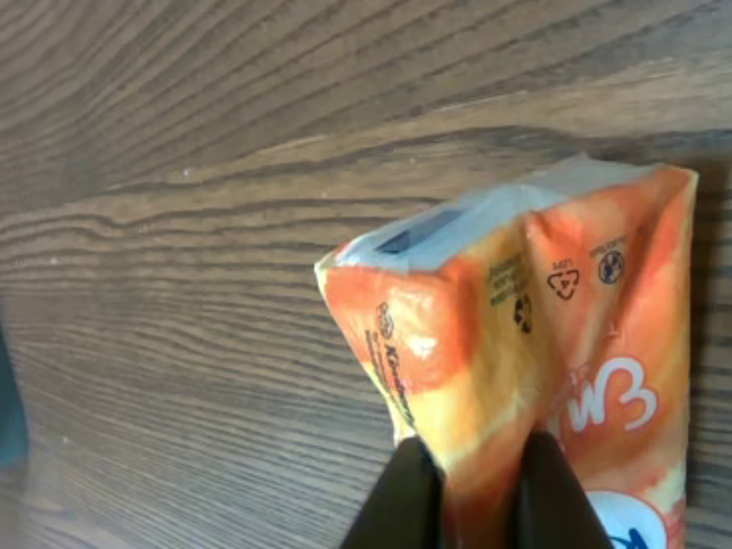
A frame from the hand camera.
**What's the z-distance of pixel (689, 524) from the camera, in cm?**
Approximately 11.8 centimeters.

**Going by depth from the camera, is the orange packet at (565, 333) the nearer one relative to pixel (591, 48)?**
Yes

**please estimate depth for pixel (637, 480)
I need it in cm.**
10.4 centimeters from the camera.

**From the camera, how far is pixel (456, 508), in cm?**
Somewhere near 7.7 centimeters.

